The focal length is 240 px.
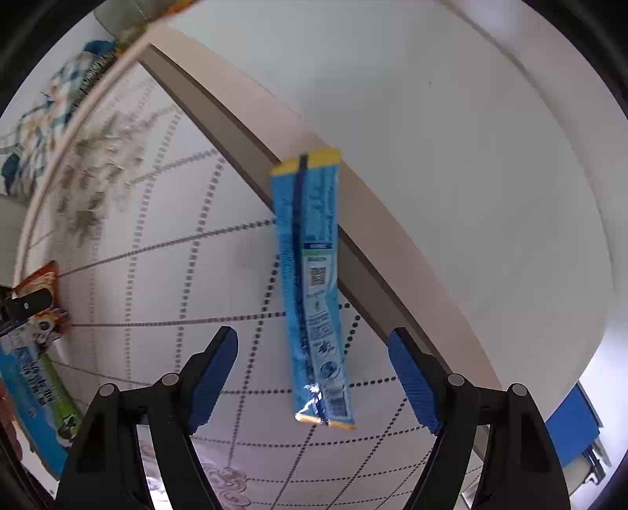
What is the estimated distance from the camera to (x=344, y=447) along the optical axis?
135 millimetres

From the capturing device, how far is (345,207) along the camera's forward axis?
120 mm

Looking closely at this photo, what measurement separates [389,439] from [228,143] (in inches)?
8.69

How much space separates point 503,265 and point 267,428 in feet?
0.624

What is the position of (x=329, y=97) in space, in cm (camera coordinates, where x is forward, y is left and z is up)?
(11.5, -1.1, 9.8)

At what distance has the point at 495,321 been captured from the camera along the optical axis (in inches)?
4.77

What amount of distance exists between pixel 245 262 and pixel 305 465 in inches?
6.27

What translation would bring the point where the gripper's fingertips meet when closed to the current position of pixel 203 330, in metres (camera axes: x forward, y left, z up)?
(0.004, 0.067, -0.003)

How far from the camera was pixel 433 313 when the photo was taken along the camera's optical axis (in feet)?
0.399

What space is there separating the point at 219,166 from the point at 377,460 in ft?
0.756

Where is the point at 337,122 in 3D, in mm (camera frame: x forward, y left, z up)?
(117, -15, 79)

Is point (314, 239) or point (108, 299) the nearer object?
point (314, 239)

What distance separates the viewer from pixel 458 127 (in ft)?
0.367

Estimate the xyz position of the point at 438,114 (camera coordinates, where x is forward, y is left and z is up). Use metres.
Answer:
(0.112, -0.078, 0.093)

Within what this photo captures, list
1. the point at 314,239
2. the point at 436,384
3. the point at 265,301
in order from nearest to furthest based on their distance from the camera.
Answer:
the point at 436,384, the point at 314,239, the point at 265,301

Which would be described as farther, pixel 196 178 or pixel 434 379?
pixel 196 178

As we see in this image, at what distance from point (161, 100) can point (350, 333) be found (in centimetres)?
20.6

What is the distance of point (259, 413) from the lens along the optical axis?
13.6cm

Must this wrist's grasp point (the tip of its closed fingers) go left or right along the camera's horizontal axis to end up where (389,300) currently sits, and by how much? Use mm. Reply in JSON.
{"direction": "right", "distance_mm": 40}

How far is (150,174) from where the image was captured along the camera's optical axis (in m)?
0.126

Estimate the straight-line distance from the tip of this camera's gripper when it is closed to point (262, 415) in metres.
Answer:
0.071

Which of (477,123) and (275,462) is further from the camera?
(275,462)

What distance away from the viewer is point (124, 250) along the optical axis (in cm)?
13.3

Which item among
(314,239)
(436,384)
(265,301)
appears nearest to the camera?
(436,384)

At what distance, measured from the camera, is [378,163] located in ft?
0.386

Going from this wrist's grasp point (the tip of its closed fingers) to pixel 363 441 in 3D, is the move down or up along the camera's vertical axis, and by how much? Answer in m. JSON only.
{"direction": "down", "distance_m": 0.087}

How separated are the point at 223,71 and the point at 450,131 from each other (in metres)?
0.152
